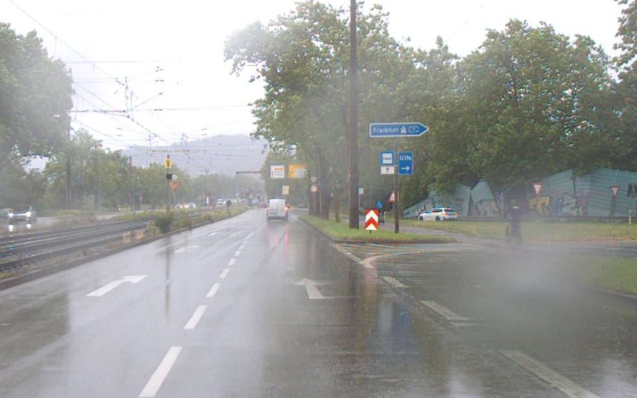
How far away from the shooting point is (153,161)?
51.1 meters

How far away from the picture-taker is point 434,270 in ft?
147

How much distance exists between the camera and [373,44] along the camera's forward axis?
5898cm

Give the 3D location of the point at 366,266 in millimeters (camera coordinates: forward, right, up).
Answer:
(41419, 1867, -2503)

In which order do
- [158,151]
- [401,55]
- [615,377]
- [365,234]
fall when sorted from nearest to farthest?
[615,377], [365,234], [158,151], [401,55]

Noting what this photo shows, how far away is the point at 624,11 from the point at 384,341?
20.5 meters

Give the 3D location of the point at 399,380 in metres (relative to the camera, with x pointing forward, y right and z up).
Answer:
(44.61, 3.40, -7.28)

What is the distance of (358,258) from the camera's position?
136 ft

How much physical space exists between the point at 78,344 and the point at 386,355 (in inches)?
1352

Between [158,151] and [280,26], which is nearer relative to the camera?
[158,151]

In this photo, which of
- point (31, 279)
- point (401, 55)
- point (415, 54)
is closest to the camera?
point (31, 279)

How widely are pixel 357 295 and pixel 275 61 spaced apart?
22.4 meters

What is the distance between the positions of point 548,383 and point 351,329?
117 ft

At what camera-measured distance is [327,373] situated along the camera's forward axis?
9649 millimetres

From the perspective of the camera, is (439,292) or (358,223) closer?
(358,223)

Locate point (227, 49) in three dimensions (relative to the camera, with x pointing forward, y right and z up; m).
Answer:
(62.55, -5.42, 8.46)

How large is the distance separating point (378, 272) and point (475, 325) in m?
5.56

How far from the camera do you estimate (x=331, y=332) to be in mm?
44734

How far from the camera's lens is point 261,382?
29.8 feet

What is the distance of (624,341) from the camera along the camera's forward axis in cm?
1217

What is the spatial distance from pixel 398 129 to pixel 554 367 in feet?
114

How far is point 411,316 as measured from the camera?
44890mm

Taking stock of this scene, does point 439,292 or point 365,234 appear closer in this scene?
point 365,234
